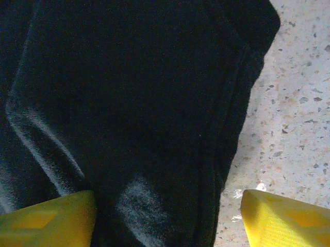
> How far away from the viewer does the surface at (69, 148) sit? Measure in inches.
approx. 3.8 in
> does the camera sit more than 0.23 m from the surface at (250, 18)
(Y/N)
N
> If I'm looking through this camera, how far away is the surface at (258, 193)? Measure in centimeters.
approx. 8.2 cm
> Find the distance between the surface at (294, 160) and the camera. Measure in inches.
approx. 4.3 in
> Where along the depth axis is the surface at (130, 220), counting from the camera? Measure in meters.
approx. 0.093 m
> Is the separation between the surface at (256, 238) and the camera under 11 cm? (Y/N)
Y
